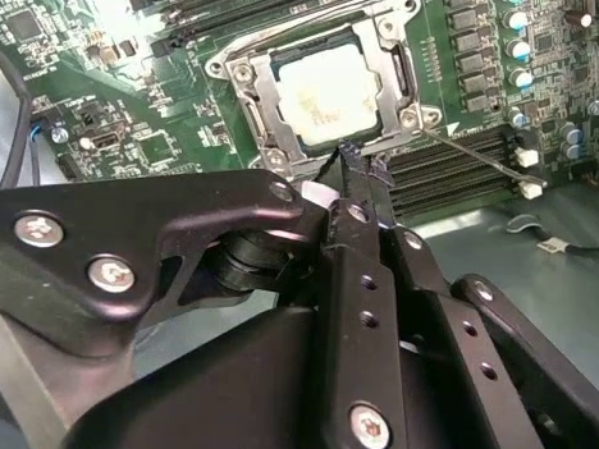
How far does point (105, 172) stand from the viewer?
26.9cm

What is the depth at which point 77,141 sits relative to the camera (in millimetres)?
259

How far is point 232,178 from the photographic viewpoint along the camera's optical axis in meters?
0.11

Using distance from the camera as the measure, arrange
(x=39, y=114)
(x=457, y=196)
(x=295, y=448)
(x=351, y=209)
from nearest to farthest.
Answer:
(x=295, y=448), (x=351, y=209), (x=39, y=114), (x=457, y=196)

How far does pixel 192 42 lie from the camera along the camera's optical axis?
9.13 inches

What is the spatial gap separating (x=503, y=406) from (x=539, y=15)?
0.21m

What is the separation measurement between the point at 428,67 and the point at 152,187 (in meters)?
0.18

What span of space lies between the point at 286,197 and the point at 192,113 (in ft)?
0.51

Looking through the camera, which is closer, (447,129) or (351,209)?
(351,209)

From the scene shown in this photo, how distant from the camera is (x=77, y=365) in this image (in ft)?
0.23

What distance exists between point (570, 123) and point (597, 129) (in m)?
0.02

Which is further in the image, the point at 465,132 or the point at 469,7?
the point at 465,132

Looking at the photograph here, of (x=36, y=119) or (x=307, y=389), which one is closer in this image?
(x=307, y=389)

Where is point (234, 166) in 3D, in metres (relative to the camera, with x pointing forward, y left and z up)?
(0.267, 0.034, 0.030)

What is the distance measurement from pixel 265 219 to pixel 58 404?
53 mm

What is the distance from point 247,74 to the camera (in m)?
0.23

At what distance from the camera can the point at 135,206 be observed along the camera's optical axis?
0.09 meters

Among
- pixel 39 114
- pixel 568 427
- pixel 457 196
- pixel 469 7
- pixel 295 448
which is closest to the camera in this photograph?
pixel 295 448

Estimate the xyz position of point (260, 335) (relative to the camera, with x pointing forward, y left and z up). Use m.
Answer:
(0.079, 0.006, -0.017)

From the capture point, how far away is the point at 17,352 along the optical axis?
0.224 feet

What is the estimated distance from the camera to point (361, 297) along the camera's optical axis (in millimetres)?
88

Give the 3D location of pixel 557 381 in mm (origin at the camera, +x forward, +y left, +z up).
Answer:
(94, -49, -30)

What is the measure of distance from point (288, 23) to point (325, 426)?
0.20m
